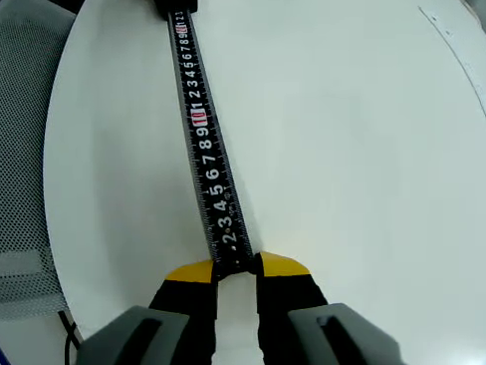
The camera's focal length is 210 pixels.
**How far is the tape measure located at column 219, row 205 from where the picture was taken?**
I'd say 0.123 metres.

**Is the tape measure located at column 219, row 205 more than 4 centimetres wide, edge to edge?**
no

